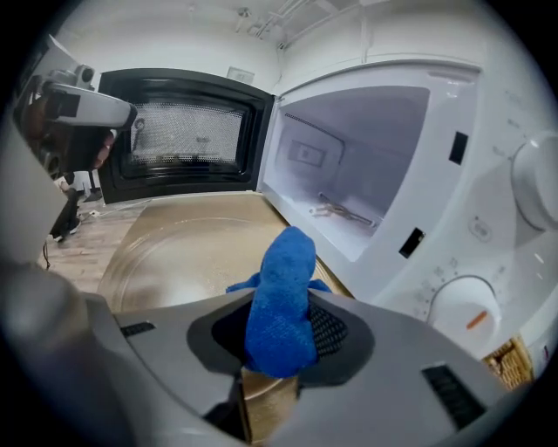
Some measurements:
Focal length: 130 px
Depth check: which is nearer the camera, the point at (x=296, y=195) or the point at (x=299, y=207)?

the point at (x=299, y=207)

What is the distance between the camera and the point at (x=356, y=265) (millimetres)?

roughly 124 millimetres

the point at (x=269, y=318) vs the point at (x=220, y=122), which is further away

the point at (x=220, y=122)

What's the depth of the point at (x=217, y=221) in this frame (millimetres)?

roughly 208 millimetres

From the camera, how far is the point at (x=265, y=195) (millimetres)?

roughly 312 millimetres

